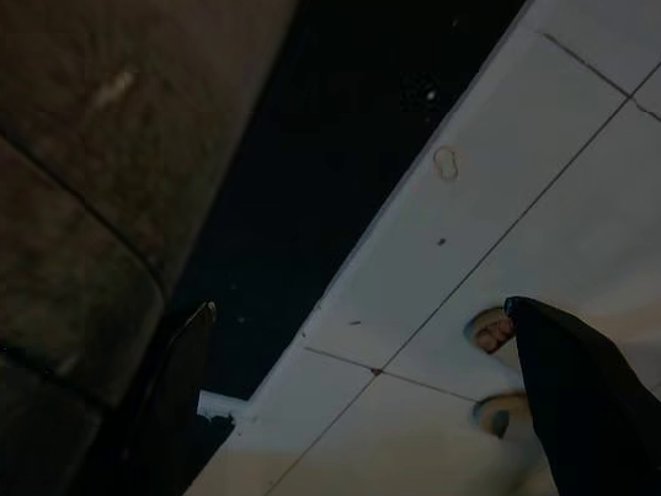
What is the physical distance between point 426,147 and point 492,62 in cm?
11.2

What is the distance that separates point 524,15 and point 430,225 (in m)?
0.259

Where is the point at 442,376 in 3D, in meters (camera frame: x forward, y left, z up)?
(0.814, -0.181, -0.207)

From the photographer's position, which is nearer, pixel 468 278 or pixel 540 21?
pixel 540 21

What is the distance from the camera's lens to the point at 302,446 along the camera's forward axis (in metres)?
0.871

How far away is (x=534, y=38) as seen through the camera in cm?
52.3

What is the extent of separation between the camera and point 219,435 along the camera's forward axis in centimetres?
84.2

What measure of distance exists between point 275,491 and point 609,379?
3.139 ft

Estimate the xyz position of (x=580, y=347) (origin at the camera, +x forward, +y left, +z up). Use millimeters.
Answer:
(89, -44, -18)

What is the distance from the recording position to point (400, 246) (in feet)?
2.170

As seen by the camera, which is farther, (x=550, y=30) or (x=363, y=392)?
(x=363, y=392)

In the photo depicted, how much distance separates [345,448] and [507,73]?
0.661 m

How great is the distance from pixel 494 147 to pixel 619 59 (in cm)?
16.0

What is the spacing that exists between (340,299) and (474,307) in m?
0.204

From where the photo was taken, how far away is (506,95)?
1.821 feet

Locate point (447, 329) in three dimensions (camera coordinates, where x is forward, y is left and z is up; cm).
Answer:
(77.5, -18.0, -12.5)

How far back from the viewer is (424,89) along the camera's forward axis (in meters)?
0.536

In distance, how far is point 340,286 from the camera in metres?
0.695

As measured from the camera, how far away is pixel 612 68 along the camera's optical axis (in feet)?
1.828

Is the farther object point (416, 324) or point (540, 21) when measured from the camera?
point (416, 324)

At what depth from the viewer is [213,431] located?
0.838 metres
